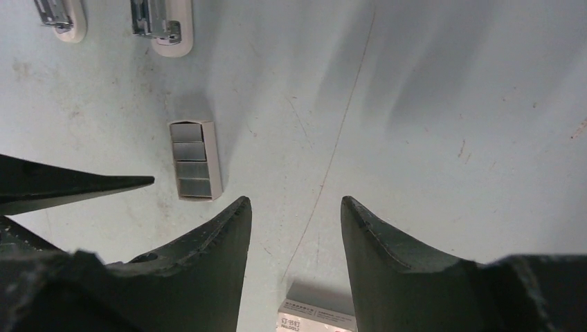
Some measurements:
Prompt: What is the distance between the surface at (567, 52) and the surface at (372, 48), measured point to point?
Response: Approximately 0.090 meters

Prompt: Compute the depth of the surface at (343, 38) in camera coordinates.
Response: Approximately 0.169 meters

Prompt: Let me know the depth of the surface at (110, 49).
Response: Approximately 0.223 meters

Prompt: Depth estimate for the surface at (255, 92), please.
Response: Approximately 0.194 meters

Prompt: Depth of the surface at (372, 48) from the viewer?
Response: Approximately 0.166 meters

Prompt: Depth reading at the surface at (569, 86)?
Response: Approximately 0.142 meters

Prompt: what's the real distance the surface at (110, 49) to the surface at (569, 86)
Response: Approximately 0.288 meters

